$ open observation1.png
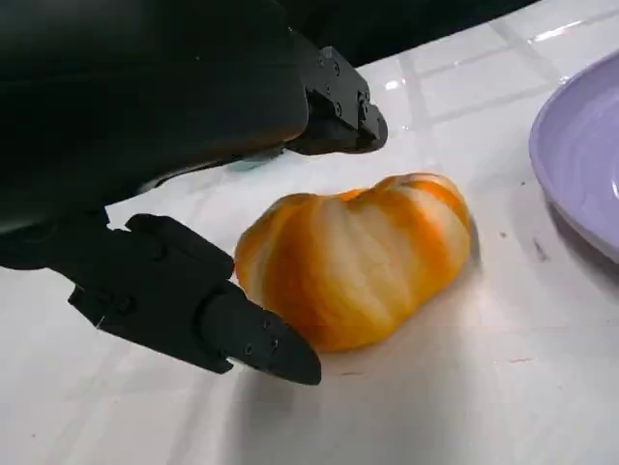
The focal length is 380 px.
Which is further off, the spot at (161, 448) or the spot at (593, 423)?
spot at (161, 448)
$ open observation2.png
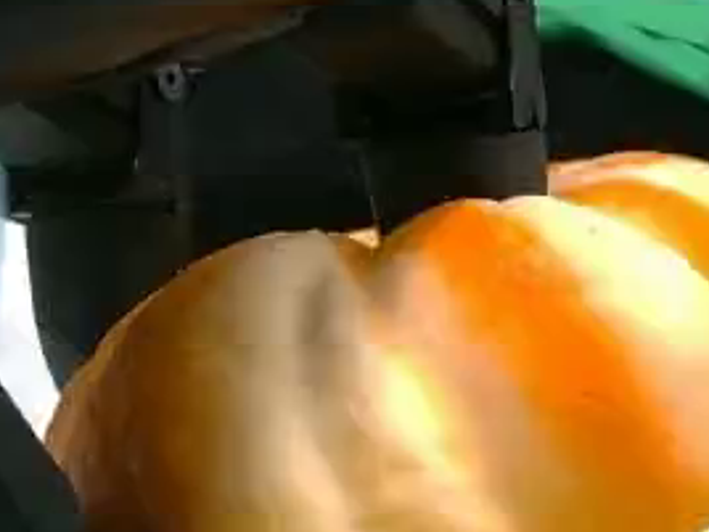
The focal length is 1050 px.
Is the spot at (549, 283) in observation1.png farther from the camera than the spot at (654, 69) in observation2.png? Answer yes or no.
no
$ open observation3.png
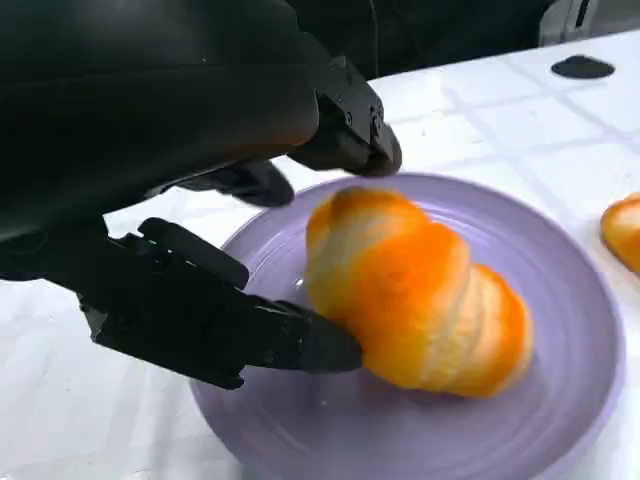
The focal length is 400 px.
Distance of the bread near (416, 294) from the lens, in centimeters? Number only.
13.1
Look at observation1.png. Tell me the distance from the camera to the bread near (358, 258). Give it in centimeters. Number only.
13.6
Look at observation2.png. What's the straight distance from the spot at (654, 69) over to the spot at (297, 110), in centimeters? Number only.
21.5
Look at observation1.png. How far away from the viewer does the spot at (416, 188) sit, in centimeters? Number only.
15.6
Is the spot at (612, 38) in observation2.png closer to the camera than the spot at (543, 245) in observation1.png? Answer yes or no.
no
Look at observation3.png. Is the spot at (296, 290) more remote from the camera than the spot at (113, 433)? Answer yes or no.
yes
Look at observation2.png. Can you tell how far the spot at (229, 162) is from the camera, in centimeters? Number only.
58.4
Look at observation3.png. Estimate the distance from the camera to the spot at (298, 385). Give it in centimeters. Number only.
18.1
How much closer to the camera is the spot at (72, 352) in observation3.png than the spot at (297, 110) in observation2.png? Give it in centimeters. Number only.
37.0
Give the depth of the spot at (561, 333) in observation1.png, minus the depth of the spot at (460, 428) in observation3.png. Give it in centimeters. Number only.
-3.1
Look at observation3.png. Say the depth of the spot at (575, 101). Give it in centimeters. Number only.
35.9
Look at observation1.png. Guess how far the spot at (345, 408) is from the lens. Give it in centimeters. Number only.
13.6
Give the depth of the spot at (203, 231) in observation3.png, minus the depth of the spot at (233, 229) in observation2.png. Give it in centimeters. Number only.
-29.3
